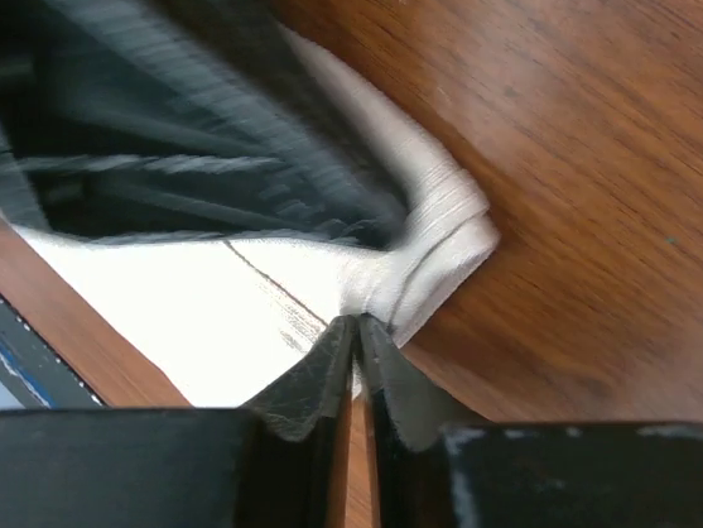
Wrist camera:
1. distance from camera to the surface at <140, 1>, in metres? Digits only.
0.068
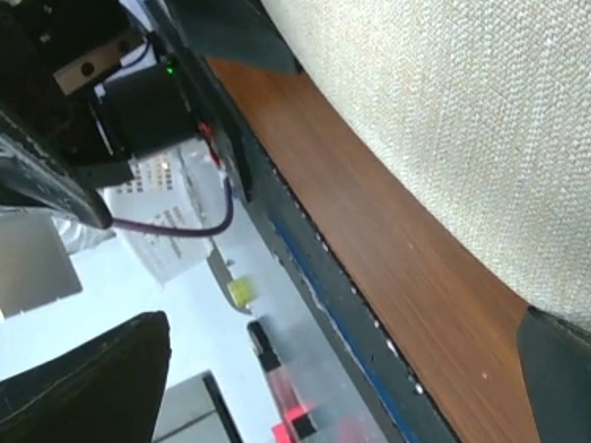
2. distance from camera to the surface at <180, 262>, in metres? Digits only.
1.075
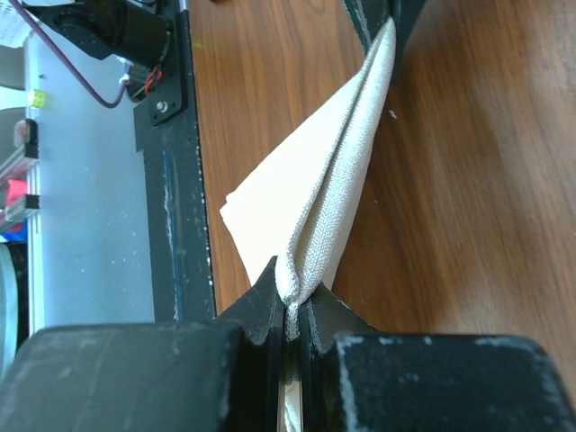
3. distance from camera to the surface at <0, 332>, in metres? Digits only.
0.898
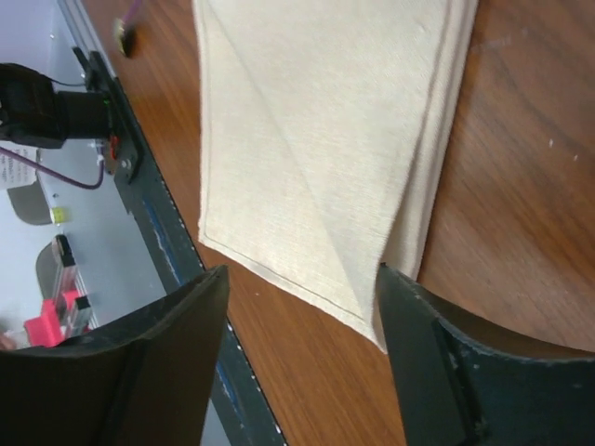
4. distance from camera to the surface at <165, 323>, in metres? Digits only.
0.087
